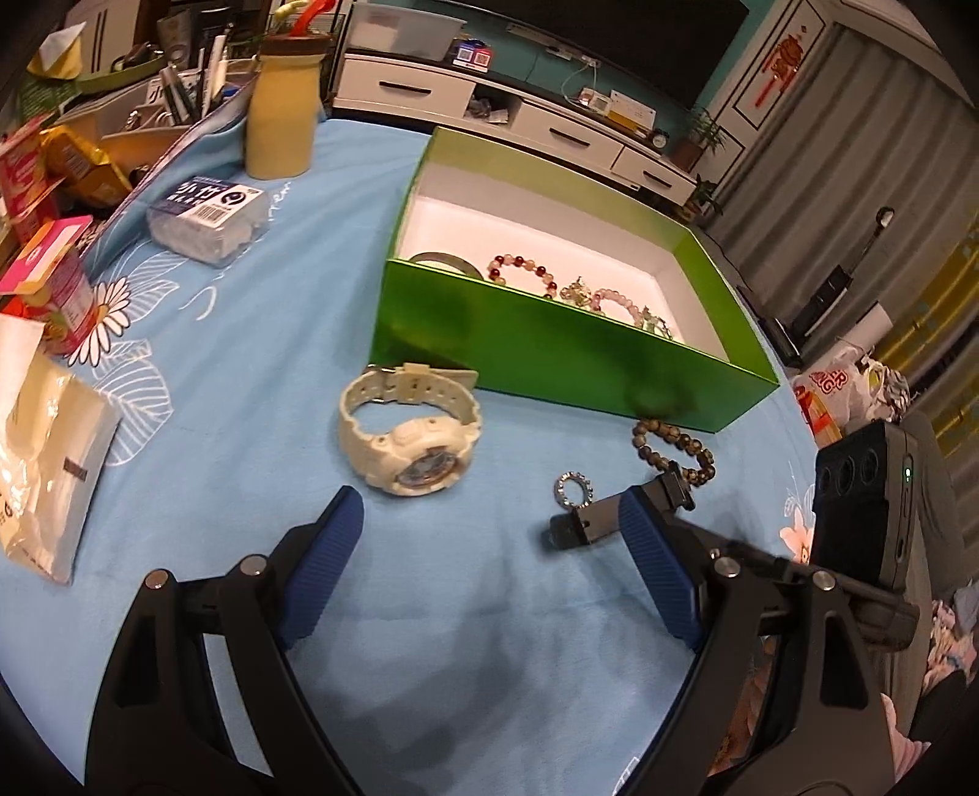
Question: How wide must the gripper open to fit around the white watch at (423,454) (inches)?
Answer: 2.4 inches wide.

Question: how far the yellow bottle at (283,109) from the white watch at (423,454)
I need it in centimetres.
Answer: I'd say 31.4 centimetres.

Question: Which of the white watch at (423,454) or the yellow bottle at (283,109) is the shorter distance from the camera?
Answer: The white watch, by the look of it.

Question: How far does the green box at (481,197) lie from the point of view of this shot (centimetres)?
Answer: That's 31.5 centimetres.

